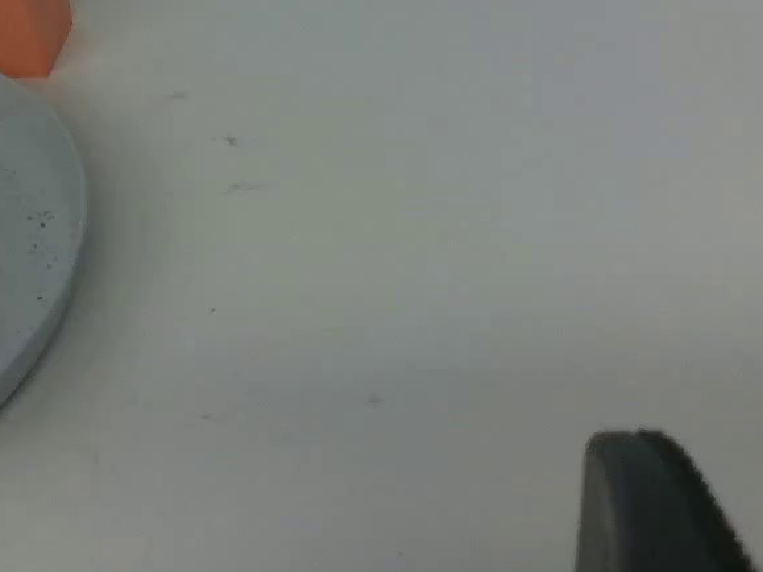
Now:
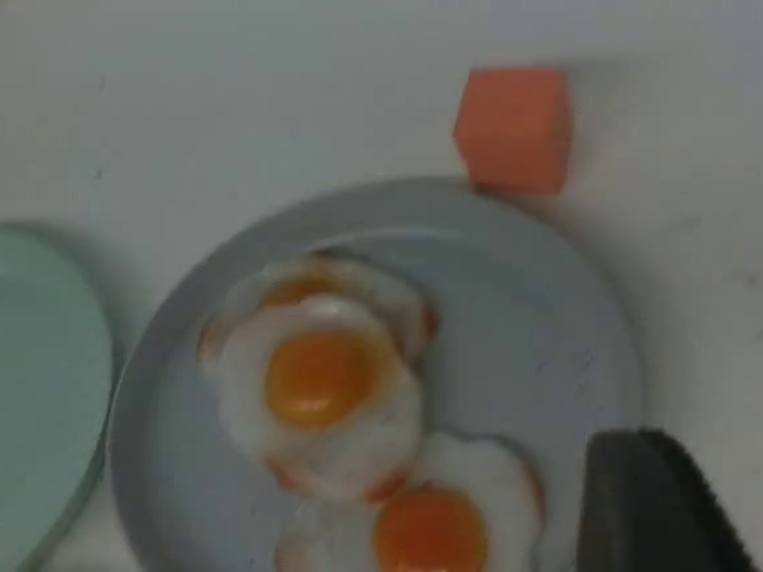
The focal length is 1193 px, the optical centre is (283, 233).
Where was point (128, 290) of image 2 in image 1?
out of view
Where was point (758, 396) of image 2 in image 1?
[230, 244]
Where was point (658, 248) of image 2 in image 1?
[144, 120]
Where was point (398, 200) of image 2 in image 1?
out of view
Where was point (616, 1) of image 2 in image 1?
out of view
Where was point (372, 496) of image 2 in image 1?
out of view
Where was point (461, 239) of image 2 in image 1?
out of view
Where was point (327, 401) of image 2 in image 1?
out of view
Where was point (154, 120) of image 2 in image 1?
out of view
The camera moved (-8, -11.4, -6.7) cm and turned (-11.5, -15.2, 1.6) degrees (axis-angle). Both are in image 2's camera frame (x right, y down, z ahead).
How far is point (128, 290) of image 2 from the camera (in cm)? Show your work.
In image 1: out of view, so can't triangulate
Estimated depth ≈ 48.9 cm
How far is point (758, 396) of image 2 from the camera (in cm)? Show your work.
In image 1: (230, 244)
Lens distortion: small
Without the rotation = (230, 244) rotated by (11.5, 15.2, -1.6) degrees = (551, -5)
Shift in y = -5 − 396 = -401 px
Pixels from centre = -5 − 233 = -238 px
Depth = (focal length × move down − pixels from centre × move ahead) / shift = (1193 × (-11.4) − (-238) × (-6.7)) / (-401) = (-13600.2 − 1594.6) / (-401) = -15194.8 / (-401) = 37.9 cm
